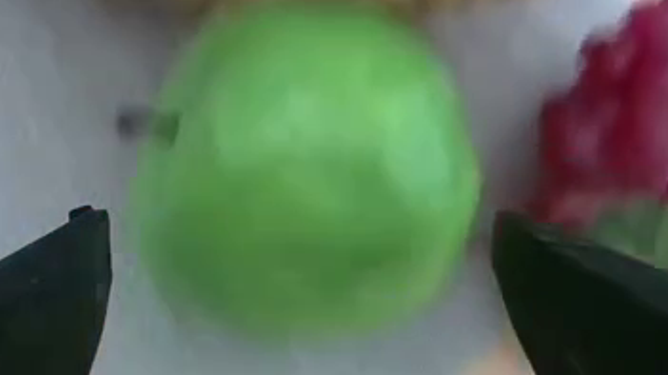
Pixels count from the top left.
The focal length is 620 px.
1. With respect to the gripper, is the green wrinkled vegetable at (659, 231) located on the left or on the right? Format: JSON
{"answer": "right"}
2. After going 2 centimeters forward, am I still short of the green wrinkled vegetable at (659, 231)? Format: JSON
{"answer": true}
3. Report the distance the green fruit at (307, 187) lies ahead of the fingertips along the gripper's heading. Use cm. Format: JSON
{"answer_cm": 1.8}
